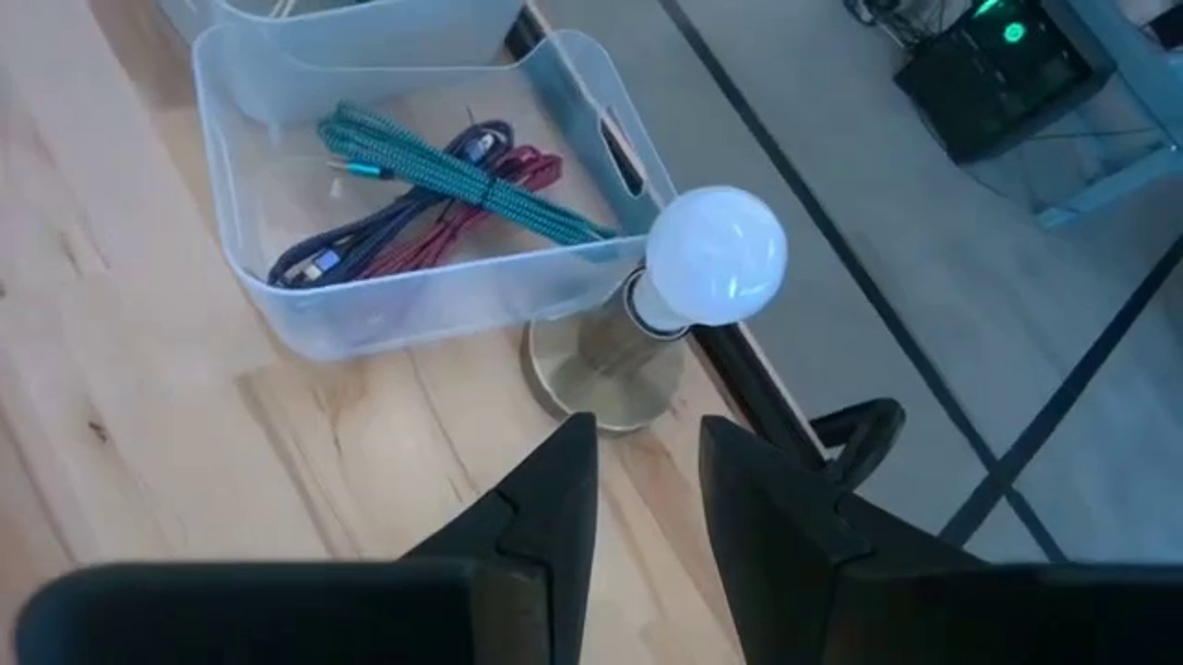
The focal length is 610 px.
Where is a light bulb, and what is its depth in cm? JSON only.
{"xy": [716, 250], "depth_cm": 24.0}
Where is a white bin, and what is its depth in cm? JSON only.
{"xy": [514, 279], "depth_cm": 27.4}
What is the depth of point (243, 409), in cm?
27.5
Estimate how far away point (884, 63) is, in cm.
249.6
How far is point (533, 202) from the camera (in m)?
0.33
